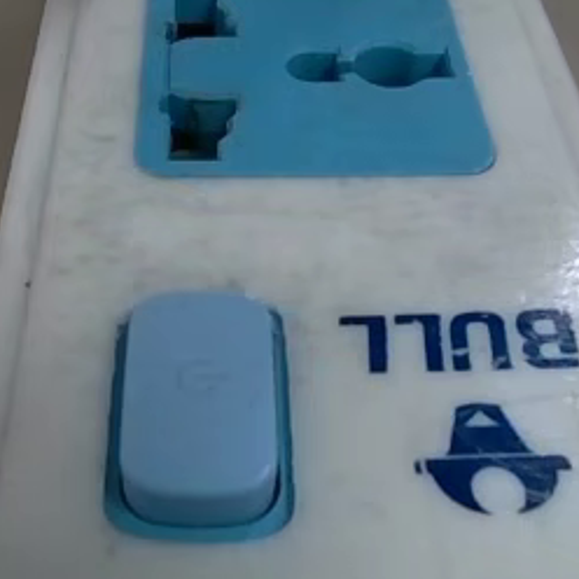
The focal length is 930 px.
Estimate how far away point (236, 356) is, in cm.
6.4
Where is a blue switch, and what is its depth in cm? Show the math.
Location: (199, 414)
Edge pixels: (199, 293), (199, 540)
Size in pixels = 540 − 293 = 247 px
Actual size ≈ 1.8 cm
Depth = focal length × actual size / size in pixels = 930 × 1.8 / 247 = 6.8 cm
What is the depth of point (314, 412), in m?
0.065
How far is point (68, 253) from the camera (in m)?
0.075
